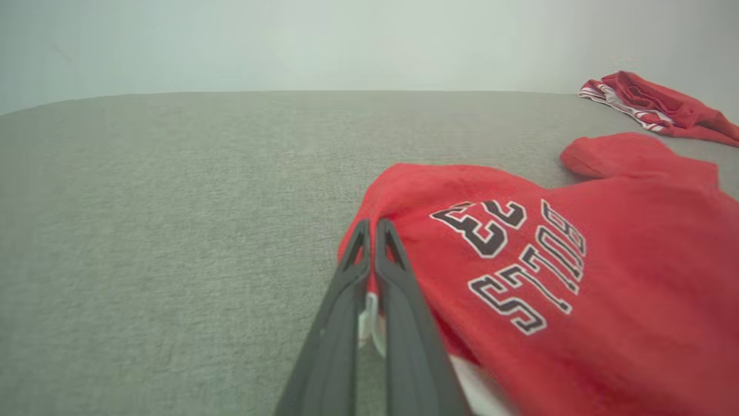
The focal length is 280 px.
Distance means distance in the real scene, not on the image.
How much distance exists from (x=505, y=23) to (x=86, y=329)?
27.46 inches

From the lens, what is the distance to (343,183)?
8.14 inches

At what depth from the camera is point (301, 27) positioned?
456 mm

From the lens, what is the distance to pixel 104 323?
0.129m

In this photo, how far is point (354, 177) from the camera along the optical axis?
0.213 meters

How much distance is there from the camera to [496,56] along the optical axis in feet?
1.810

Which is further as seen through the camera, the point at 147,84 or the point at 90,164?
the point at 147,84

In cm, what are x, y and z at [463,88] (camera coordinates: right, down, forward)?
(19.7, -27.9, 58.2)

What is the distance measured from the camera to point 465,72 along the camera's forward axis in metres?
0.561

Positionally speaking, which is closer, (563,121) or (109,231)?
(109,231)

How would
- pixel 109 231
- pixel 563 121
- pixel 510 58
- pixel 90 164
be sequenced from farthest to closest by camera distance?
pixel 510 58
pixel 563 121
pixel 90 164
pixel 109 231

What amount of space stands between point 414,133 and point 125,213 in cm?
23.6

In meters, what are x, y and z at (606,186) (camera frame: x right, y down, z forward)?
(0.163, -0.024, 0.186)

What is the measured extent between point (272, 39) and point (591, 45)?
25.73 inches

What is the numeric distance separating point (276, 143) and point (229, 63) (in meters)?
0.345

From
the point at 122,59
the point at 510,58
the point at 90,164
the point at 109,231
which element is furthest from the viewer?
the point at 510,58

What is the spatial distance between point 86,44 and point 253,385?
1.968ft

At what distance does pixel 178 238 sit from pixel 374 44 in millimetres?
482

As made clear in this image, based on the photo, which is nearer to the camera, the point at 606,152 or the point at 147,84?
the point at 606,152

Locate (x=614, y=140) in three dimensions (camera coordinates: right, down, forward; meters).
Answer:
(0.226, -0.075, 0.249)

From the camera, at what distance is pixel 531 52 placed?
1.836 ft

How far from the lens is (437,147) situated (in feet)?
0.832

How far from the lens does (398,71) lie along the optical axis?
535 mm
